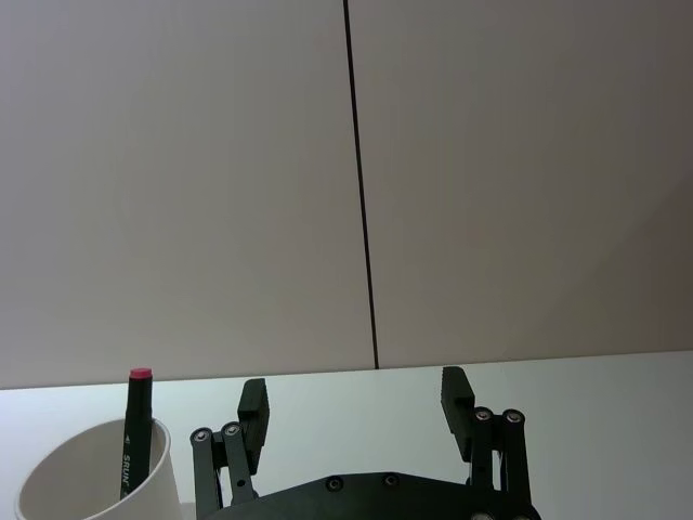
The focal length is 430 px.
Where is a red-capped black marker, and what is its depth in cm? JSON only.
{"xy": [138, 414], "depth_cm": 29.0}
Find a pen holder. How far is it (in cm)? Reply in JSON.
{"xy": [73, 484], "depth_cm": 29.5}
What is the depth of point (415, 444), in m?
0.407
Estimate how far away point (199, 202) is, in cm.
44.5
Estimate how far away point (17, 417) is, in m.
0.492
